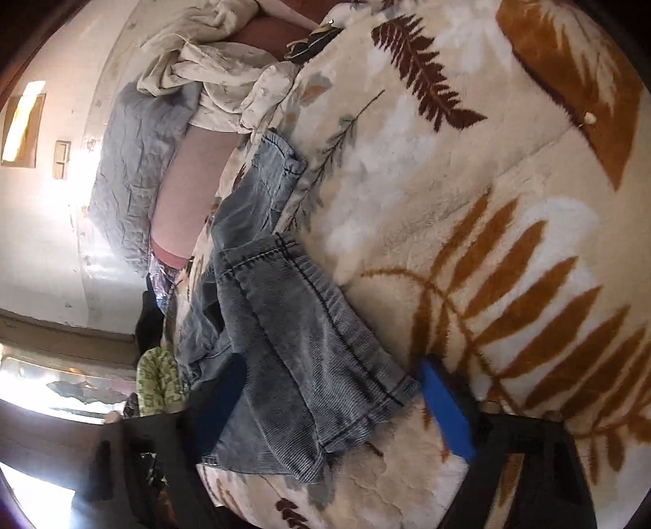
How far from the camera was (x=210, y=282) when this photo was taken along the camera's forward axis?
0.296 metres

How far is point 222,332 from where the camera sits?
0.344 meters

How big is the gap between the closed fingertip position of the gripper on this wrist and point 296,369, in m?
0.039

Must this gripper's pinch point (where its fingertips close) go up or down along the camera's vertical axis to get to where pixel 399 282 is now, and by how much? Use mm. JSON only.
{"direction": "up", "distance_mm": 39}

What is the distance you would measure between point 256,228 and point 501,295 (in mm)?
279

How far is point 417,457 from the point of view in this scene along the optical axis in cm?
10.3

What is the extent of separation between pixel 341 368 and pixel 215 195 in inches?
24.05

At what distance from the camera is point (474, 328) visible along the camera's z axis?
0.301 ft

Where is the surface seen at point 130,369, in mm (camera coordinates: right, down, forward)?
(-1184, 489, 1075)

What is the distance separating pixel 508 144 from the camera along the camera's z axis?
0.270 ft

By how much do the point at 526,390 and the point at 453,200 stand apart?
0.094 meters

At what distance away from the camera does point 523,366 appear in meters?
0.072

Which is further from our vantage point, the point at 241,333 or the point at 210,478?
the point at 210,478

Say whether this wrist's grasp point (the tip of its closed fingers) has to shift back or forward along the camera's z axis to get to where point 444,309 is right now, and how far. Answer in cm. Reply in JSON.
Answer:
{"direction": "back", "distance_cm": 2.4}

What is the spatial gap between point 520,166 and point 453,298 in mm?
71

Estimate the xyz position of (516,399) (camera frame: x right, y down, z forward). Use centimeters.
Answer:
(7.4, 4.4, 7.1)

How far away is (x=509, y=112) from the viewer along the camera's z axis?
0.079 metres

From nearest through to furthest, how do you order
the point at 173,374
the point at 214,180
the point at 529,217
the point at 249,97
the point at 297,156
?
the point at 529,217 < the point at 297,156 < the point at 249,97 < the point at 214,180 < the point at 173,374

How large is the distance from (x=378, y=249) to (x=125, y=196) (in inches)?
28.75

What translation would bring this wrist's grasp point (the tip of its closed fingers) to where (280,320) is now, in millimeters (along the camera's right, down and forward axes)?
(-35, -14, 39)

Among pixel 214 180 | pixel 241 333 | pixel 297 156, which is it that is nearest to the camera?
pixel 241 333

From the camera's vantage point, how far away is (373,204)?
0.507ft

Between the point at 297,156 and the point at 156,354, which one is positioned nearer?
the point at 297,156

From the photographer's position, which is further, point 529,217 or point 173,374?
point 173,374

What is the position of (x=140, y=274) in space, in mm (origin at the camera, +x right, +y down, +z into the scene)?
(-681, -48, 712)

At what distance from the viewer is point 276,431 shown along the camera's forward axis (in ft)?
0.464
